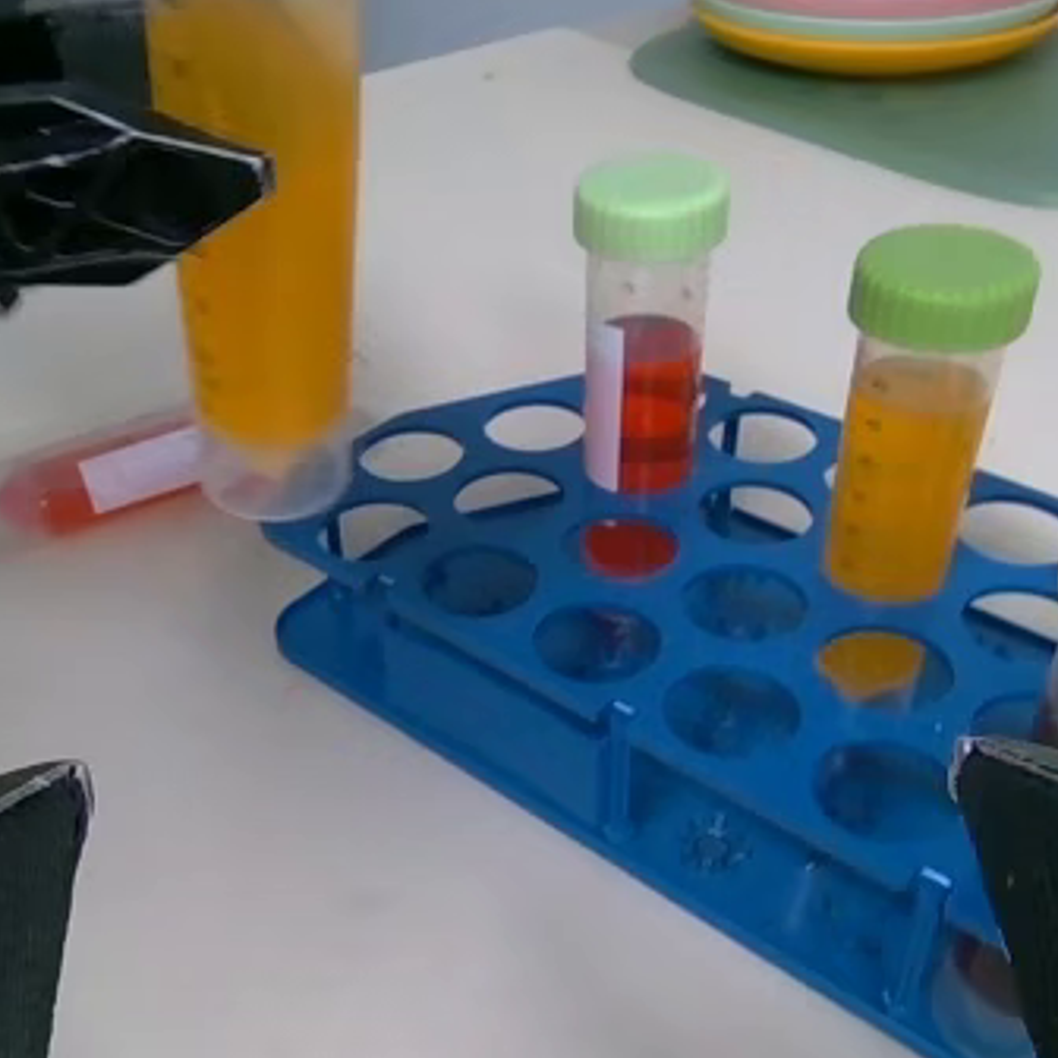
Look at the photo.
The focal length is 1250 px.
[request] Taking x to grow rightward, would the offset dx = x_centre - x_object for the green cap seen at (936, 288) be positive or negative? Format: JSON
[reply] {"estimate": "negative"}
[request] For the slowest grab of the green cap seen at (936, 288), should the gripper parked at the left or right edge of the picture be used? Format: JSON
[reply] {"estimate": "left"}
